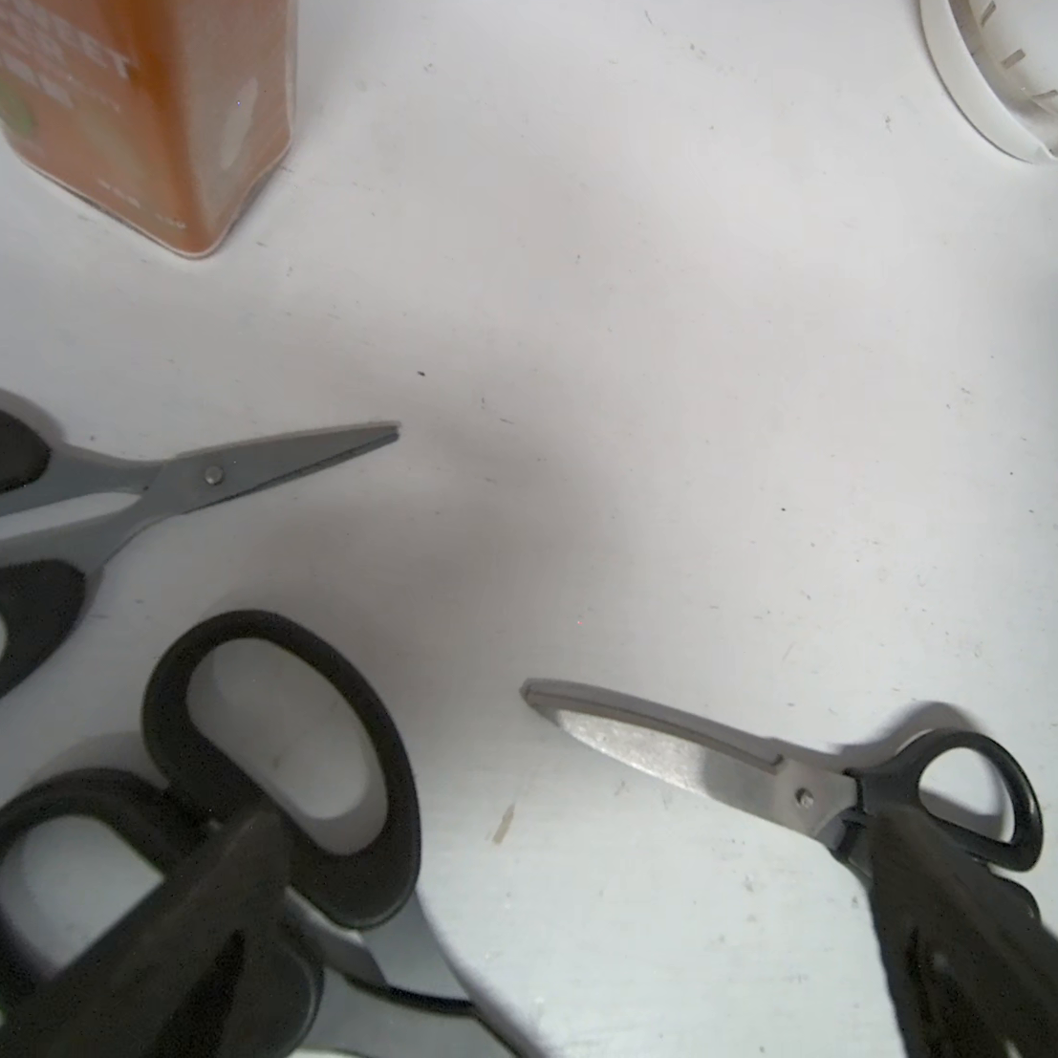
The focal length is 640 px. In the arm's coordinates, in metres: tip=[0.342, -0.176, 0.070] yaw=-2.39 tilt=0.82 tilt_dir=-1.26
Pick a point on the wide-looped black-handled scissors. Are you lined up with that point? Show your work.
Wide-looped black-handled scissors: pixel (32, 573)
Spot straight below the gripper: (471, 772)
Offset right in the image: about -0.086 m
Offset up in the image: about 0.038 m
Image right, in the arm's axes = (cos(yaw), sin(yaw)) = (cos(-2.39), sin(-2.39)) = (-0.731, -0.683)
Image up, in the arm's axes = (-sin(yaw), cos(yaw)) = (0.683, -0.731)
Move = offset right * image right + offset up * image up = -0.086 * (-0.731, -0.683) + 0.038 * (0.683, -0.731) = (0.089, 0.031) m
New position = tip + move = (0.342, -0.176) + (0.089, 0.031) = (0.431, -0.145) m
Distance to move = sqrt(0.089^2 + 0.031^2) = 0.094 m
Lined up (within 0.02 m)? 0.094 >= 0.02, so no
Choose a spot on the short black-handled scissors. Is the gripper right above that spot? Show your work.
Short black-handled scissors: pixel (739, 768)
Spot straight below the gripper: (471, 772)
Offset right in the image: about 0.070 m
Offset up in the image: about -0.003 m
Image right, in the arm's axes = (cos(yaw), sin(yaw)) = (cos(-2.39), sin(-2.39)) = (-0.731, -0.683)
Image up, in the arm's axes = (-sin(yaw), cos(yaw)) = (0.683, -0.731)
Move = offset right * image right + offset up * image up = 0.070 * (-0.731, -0.683) + (-0.003) * (0.683, -0.731) = (-0.053, -0.046) m
New position = tip + move = (0.342, -0.176) + (-0.053, -0.046) = (0.289, -0.222) m
Distance to move = sqrt((-0.053)^2 + (-0.046)^2) = 0.070 m
Lined up (within 0.02 m)? 0.070 >= 0.02, so no
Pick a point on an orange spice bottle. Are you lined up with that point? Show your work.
Orange spice bottle: pixel (121, 20)
Spot straight below the gripper: (471, 772)
Offset right in the image: about -0.071 m
Offset up in the image: about 0.105 m
Image right, in the arm's axes = (cos(yaw), sin(yaw)) = (cos(-2.39), sin(-2.39)) = (-0.731, -0.683)
Image up, in the arm's axes = (-sin(yaw), cos(yaw)) = (0.683, -0.731)
Move = offset right * image right + offset up * image up = -0.071 * (-0.731, -0.683) + 0.105 * (0.683, -0.731) = (0.124, -0.028) m
New position = tip + move = (0.342, -0.176) + (0.124, -0.028) = (0.466, -0.204) m
Distance to move = sqrt(0.124^2 + (-0.028)^2) = 0.127 m
Lined up (within 0.02 m)? 0.127 >= 0.02, so no
